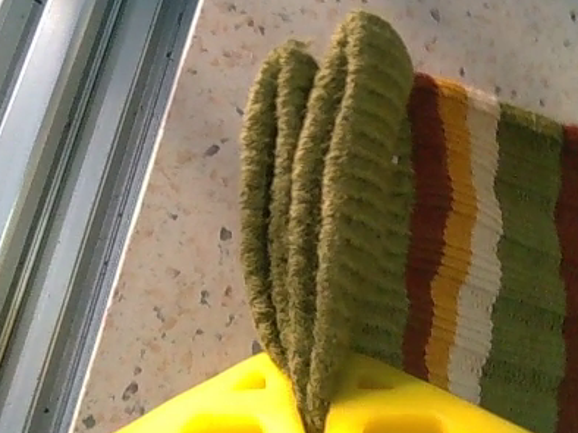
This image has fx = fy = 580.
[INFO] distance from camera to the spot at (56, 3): 140 millimeters
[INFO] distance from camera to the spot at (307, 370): 82 millimeters
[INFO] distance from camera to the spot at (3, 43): 137 millimeters
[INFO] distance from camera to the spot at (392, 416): 73 millimeters
